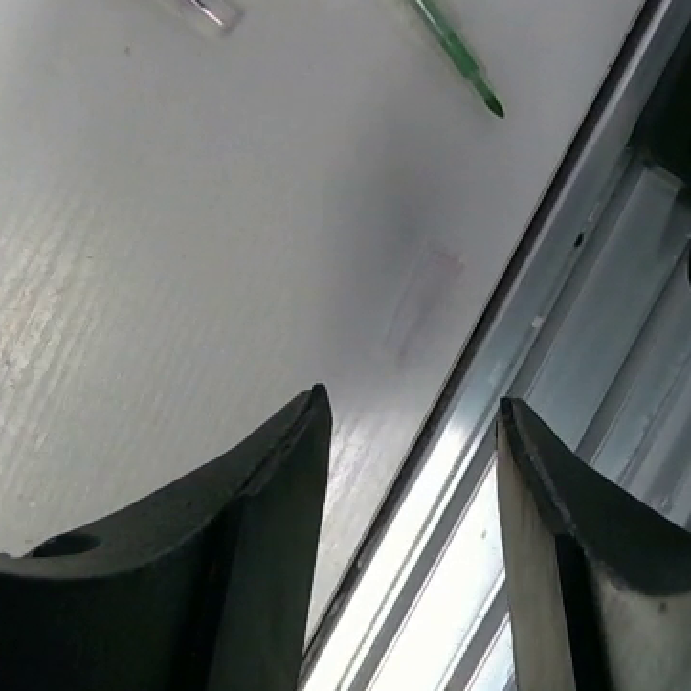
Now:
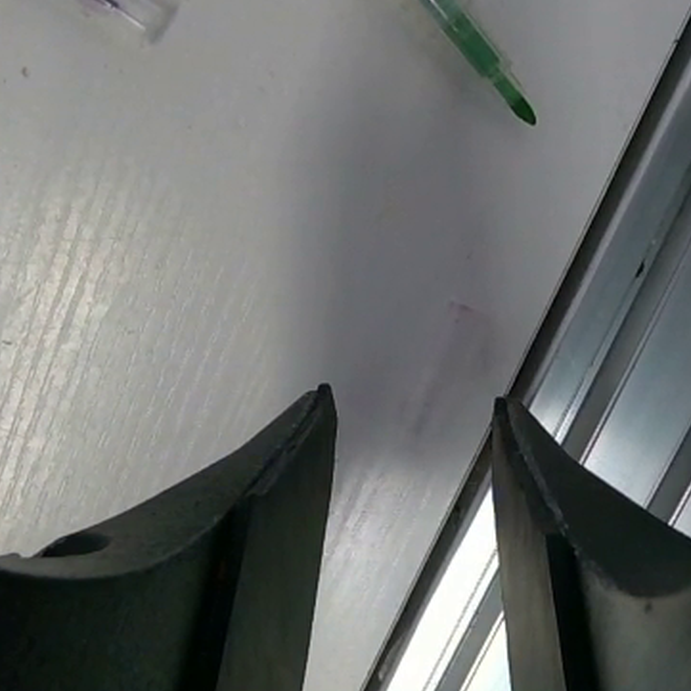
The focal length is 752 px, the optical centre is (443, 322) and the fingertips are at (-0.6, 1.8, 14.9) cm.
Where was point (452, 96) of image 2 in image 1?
[444, 93]
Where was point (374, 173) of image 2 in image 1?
[383, 146]
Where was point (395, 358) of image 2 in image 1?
[386, 295]
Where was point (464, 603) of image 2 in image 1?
[432, 503]
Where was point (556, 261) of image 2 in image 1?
[514, 227]
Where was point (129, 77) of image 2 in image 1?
[206, 60]
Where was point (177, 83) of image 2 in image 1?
[241, 67]
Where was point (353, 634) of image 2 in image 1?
[338, 525]
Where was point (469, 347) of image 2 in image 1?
[445, 287]
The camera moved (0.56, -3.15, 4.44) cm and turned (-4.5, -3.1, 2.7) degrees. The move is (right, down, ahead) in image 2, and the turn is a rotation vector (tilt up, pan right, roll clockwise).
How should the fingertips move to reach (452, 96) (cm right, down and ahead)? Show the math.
Match in image 1: (444, 93)
Lens distortion: small
Without the rotation = (444, 93) rotated by (4.5, 3.1, -2.7) degrees = (473, 26)
Disparity in y = 26 − 96 = -70 px
Pixels from centre = 26 − 322 = -296 px
Depth = (focal length × move down − pixels from centre × move ahead) ÷ disparity = (752 × (-3.15) − (-296) × 4.44) ÷ (-70) = (-2368.8 − (-1314.24)) ÷ (-70) = -1054.56 ÷ (-70) = 15.1 cm
Right of the camera = (x − centre x) × depth ÷ focal length = (452 − 443) × 15.1 ÷ 752 = 0.2 cm
Down from the camera = (y − centre y) × depth ÷ focal length = (96 − 322) × 15.1 ÷ 752 = -4.5 cm
Offset = (right, down, depth) − fingertips = (0.2, -4.5, 15.1) − (-0.6, 1.8, 14.9) = (0.8, -6.3, 0.2) cm
Would the fingertips close on that exact spot? no
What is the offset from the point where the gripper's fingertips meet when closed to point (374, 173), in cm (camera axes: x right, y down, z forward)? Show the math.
Match in image 1: (383, 146)
Lens distortion: small
Without the rotation = (383, 146) rotated by (4.5, 3.1, -2.7) degrees = (413, 85)
Disparity in y = 85 − 173 = -88 px
Pixels from centre = 85 − 322 = -237 px
Depth = (focal length × move down − pixels from centre × move ahead) ÷ disparity = (752 × (-3.15) − (-237) × 4.44) ÷ (-88) = (-2368.8 − (-1052.28)) ÷ (-88) = -1316.52 ÷ (-88) = 15.0 cm
Right of the camera = (x − centre x) × depth ÷ focal length = (374 − 443) × 15.0 ÷ 752 = -1.4 cm
Down from the camera = (y − centre y) × depth ÷ focal length = (173 − 322) × 15.0 ÷ 752 = -3.0 cm
Offset = (right, down, depth) − fingertips = (-1.4, -3.0, 15.0) − (-0.6, 1.8, 14.9) = (-0.8, -4.8, 0.1) cm
Would the fingertips close on that exact spot? no
